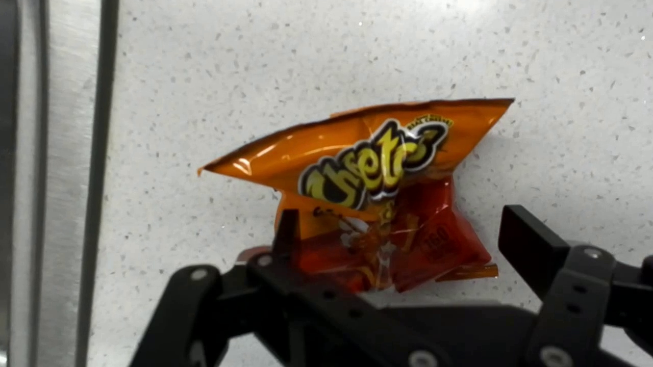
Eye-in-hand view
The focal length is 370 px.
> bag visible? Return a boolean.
true
